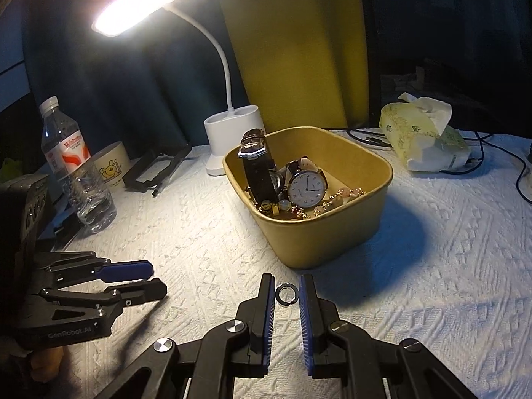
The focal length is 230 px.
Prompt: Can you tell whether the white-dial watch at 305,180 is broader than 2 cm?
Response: Yes.

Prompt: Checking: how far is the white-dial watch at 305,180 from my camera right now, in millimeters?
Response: It's 210 mm away.

